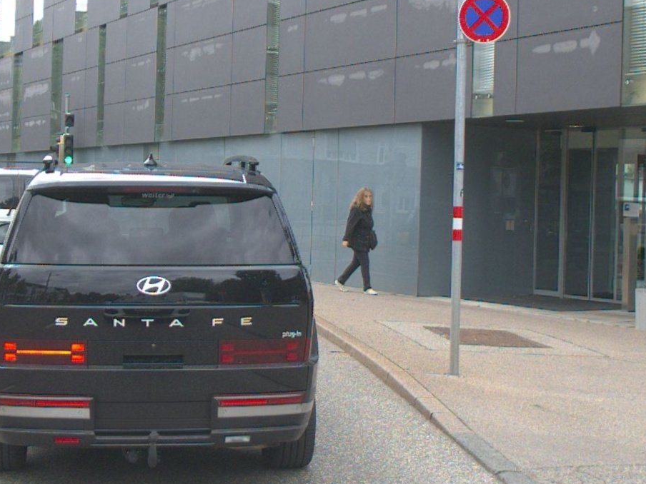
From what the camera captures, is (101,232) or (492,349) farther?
(492,349)

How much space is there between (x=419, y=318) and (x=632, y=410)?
19.6ft

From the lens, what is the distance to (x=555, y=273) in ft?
68.6

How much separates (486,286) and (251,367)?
1487cm

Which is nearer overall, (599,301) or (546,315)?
(546,315)

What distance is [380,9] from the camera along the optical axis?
20.2 m

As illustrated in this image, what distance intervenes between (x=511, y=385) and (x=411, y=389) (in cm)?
81

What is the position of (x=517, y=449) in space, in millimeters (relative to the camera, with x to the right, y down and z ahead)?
(1164, 1192, 7185)

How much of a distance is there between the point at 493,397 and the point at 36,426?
4317 millimetres

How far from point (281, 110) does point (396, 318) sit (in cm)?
945

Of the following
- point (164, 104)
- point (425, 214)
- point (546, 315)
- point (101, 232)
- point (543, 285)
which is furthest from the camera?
point (164, 104)

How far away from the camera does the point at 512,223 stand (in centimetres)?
2032

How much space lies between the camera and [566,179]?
20.2 metres

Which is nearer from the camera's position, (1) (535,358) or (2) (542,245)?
(1) (535,358)

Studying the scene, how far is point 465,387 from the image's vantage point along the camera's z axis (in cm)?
910

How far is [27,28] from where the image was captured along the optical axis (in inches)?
1458

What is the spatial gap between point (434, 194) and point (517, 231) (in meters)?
1.85

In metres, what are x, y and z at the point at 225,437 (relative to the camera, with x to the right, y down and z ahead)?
(-0.48, 0.90, 5.61)

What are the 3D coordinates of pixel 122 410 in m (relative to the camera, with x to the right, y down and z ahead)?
(-0.99, 0.79, 5.64)

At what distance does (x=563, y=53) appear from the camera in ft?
53.9

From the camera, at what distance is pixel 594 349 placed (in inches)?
474

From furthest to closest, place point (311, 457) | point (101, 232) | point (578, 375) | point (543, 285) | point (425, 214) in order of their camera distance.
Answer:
point (543, 285)
point (425, 214)
point (578, 375)
point (101, 232)
point (311, 457)

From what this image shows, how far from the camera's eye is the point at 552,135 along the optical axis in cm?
2081
